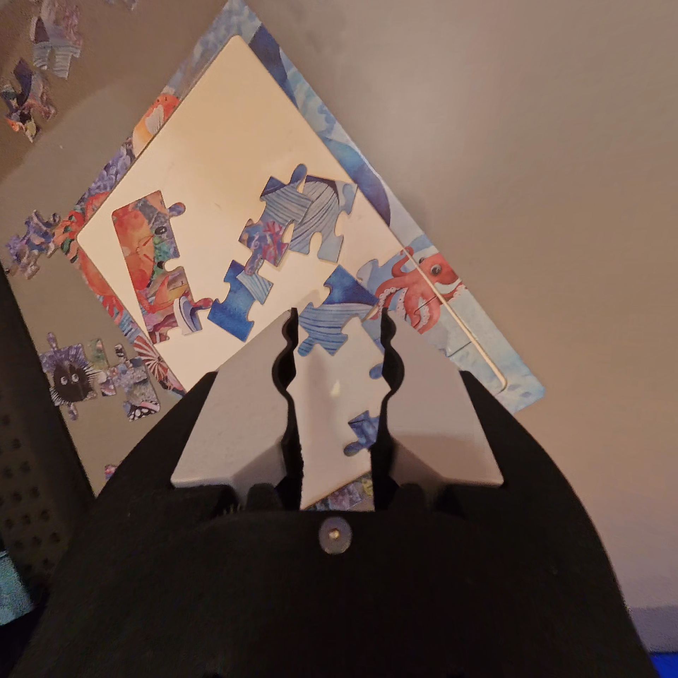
the spot at (58, 266) camera range: 231 millimetres
Euclidean distance the spot at (194, 186) to the spot at (404, 581): 237 millimetres
camera-to-spot at (194, 186) distance: 197 millimetres
depth reading for the spot at (160, 121): 196 millimetres
3D distance between the spot at (184, 3) and the spot at (647, 343): 341 millimetres
depth of the spot at (647, 343): 151 millimetres
sensor-to-spot at (184, 3) distance: 181 millimetres
closest to lens, the spot at (404, 581) or the spot at (33, 404): the spot at (404, 581)
